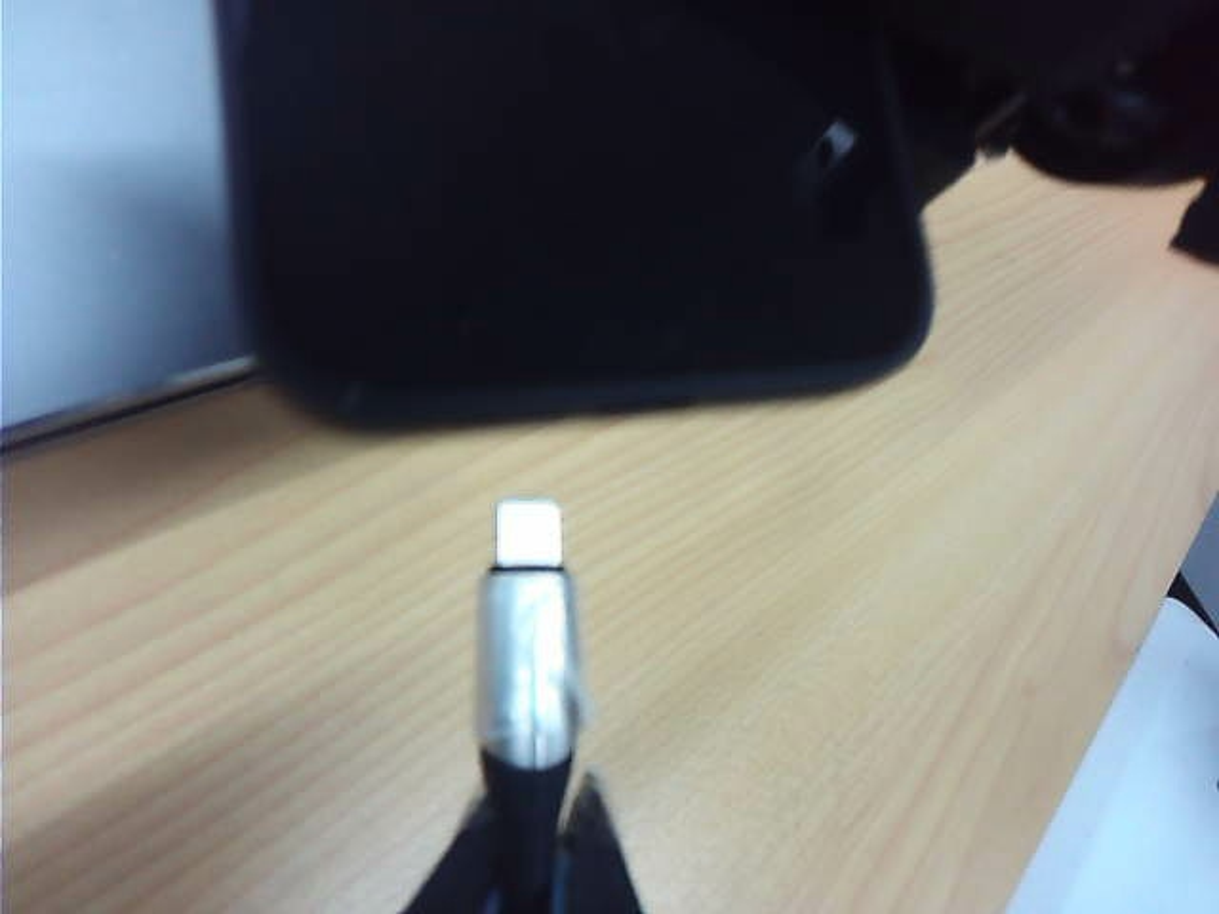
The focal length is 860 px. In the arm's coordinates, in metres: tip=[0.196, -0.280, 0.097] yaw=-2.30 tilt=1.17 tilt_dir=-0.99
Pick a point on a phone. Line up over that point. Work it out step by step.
Phone: pixel (574, 212)
Going straight down, the gripper lands at: (346, 883)
Gap right in the picture ≈ -0.018 m, after correcting for the viewing angle (in raw pixels, the point is right of the landing spot)
Gap up in the picture ≈ 0.051 m
Picture right, in the arm's axes = (cos(yaw), sin(yaw)) = (cos(-2.30), sin(-2.30)) = (-0.666, -0.746)
Picture up, in the arm's axes = (-sin(yaw), cos(yaw)) = (0.746, -0.666)
Move = gap right · picture right + gap up · picture up = -0.018 · (-0.666, -0.746) + 0.051 · (0.746, -0.666) = (0.050, -0.021) m
Target = tip + move = (0.196, -0.280) + (0.050, -0.021) = (0.246, -0.301) m
Length of the move = √(0.050² + (-0.021)²) = 0.054 m
Lined up to begin with (within 0.02 m)? 0.054 ≥ 0.02, so no
